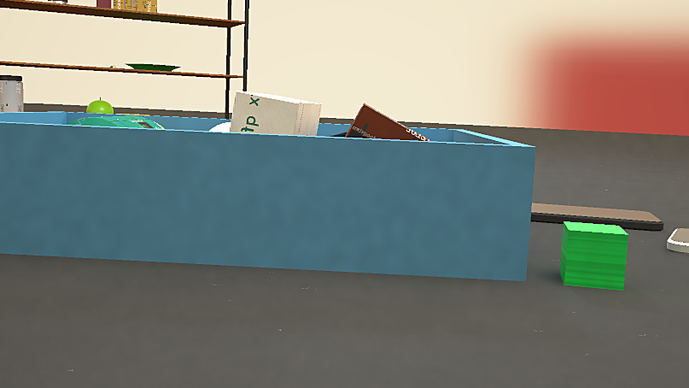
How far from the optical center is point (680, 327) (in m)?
0.314

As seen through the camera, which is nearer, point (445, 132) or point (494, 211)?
point (494, 211)

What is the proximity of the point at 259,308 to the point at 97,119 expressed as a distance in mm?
279

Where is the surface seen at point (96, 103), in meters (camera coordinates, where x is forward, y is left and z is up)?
(2.084, 0.748, 0.272)

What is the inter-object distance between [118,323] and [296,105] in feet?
0.597

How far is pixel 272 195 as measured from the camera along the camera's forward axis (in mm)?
387

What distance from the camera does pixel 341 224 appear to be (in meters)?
0.388

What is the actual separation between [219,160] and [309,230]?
0.208 ft

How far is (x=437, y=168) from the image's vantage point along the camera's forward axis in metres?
0.382

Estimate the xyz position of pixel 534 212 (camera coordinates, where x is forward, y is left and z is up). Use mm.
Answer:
(603, -166, -16)

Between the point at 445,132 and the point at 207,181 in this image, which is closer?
the point at 207,181

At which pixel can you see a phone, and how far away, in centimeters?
[596, 216], 59.4 centimeters

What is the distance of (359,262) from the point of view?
390 millimetres

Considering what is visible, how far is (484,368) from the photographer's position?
25.3cm

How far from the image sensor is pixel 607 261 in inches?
14.83

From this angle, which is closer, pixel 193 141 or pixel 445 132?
pixel 193 141

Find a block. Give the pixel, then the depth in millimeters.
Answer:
(593, 255), 378 millimeters

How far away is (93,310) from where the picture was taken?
30.0cm

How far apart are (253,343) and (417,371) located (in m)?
0.065
